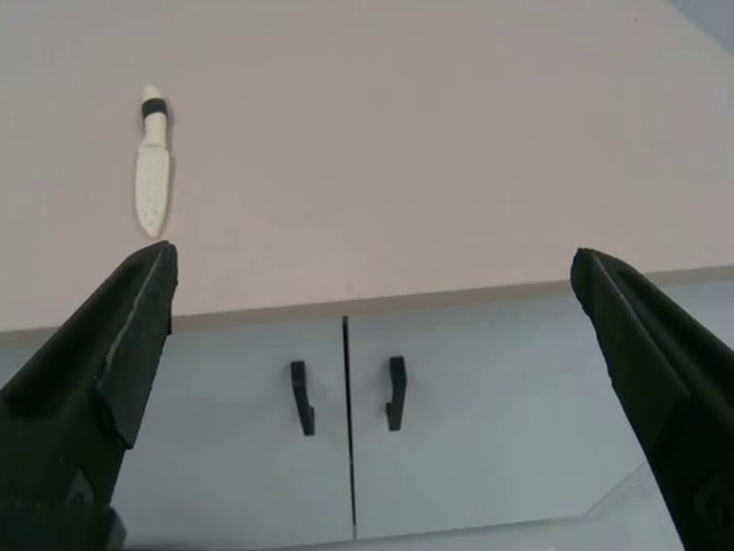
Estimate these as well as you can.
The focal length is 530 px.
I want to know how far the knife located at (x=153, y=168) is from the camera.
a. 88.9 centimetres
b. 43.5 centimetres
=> b. 43.5 centimetres
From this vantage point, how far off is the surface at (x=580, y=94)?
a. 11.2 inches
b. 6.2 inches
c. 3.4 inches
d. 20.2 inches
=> d. 20.2 inches
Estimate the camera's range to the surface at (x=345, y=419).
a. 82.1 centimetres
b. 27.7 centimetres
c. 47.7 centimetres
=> c. 47.7 centimetres
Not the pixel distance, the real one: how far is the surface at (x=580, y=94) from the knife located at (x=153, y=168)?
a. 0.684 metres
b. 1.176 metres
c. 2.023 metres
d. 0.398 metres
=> d. 0.398 metres
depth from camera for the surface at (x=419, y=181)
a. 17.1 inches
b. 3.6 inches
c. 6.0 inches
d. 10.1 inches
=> a. 17.1 inches
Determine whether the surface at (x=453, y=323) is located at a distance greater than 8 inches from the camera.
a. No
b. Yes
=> b. Yes
